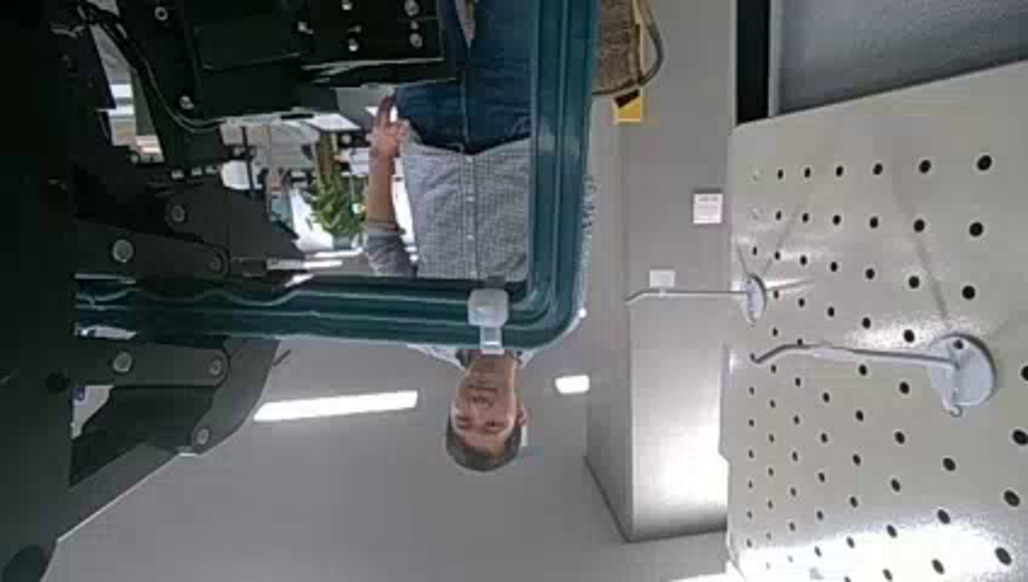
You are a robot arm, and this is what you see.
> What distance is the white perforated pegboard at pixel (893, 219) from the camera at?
27.7 cm
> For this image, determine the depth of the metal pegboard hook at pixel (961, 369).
24.3 cm
